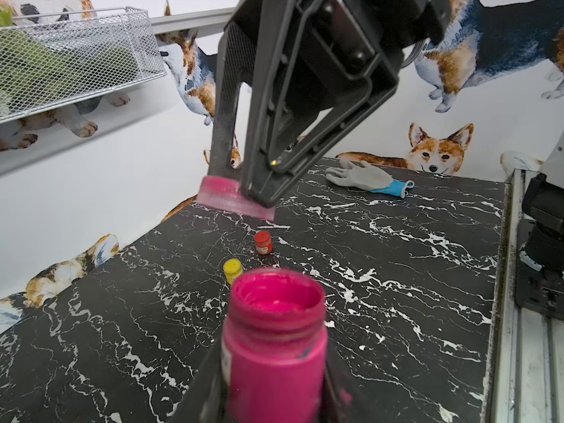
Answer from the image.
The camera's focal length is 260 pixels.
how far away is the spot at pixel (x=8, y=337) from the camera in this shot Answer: 457mm
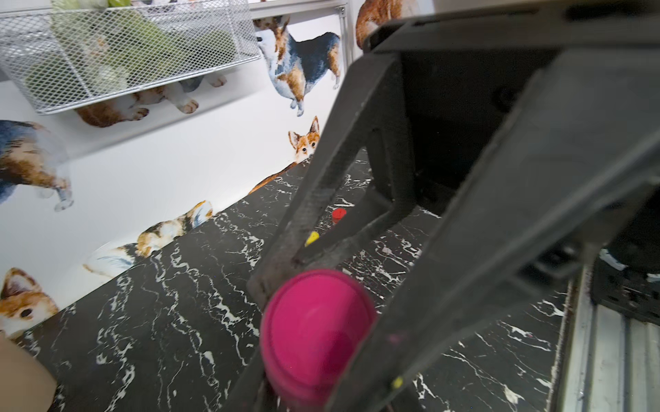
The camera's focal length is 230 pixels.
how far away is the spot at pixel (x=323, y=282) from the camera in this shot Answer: 69mm
